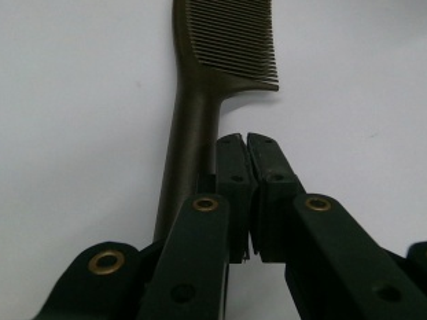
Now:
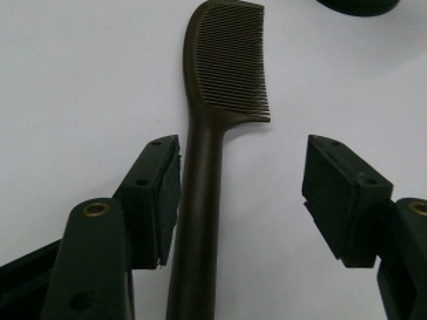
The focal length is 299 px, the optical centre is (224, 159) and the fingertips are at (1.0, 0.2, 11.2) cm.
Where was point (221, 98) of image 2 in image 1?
[219, 58]
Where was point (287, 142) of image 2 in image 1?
[296, 116]
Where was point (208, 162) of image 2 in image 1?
[200, 136]
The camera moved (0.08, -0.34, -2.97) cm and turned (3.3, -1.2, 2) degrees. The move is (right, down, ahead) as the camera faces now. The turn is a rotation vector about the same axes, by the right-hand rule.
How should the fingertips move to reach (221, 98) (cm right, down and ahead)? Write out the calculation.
In image 1: (219, 58)
Lens distortion: small
With the camera's turn undone = (219, 58) rotated by (-3.3, 1.2, -2) degrees = (222, 77)
Shift in y = 77 − 98 = -21 px
Pixels from centre = 77 − 159 = -82 px
Depth = (focal length × move down − pixels from centre × move ahead) ÷ shift = (299 × (-0.34) − (-82) × (-2.97)) ÷ (-21) = (-101.66 − 243.54) ÷ (-21) = -345.2 ÷ (-21) = 16.4 cm
Right of the camera = (x − centre x) × depth ÷ focal length = (221 − 224) × 16.4 ÷ 299 = -0.2 cm
Down from the camera = (y − centre y) × depth ÷ focal length = (98 − 159) × 16.4 ÷ 299 = -3.3 cm
From the fingertips = (right, down, depth) − fingertips = (-0.2, -3.3, 16.4) − (1.0, 0.2, 11.2) = (-1.2, -3.5, 5.2) cm
Between the fingers? no
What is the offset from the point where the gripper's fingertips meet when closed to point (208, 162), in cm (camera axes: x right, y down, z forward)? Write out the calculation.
In image 1: (200, 136)
Lens distortion: small
With the camera's turn undone = (200, 136) rotated by (-3.3, 1.2, -2) degrees = (206, 154)
Shift in y = 154 − 162 = -8 px, too small to triangulate
Estimated depth ≈ 14.5 cm
Right of the camera = (x − centre x) × depth ÷ focal length = (208 − 224) × 14.5 ÷ 299 = -0.8 cm
Down from the camera = (y − centre y) × depth ÷ focal length = (162 − 159) × 14.5 ÷ 299 = 0.1 cm
From the fingertips = (right, down, depth) − fingertips = (-0.8, 0.1, 14.5) − (1.0, 0.2, 11.2) = (-1.8, -0.1, 3.3) cm
Between the fingers? no
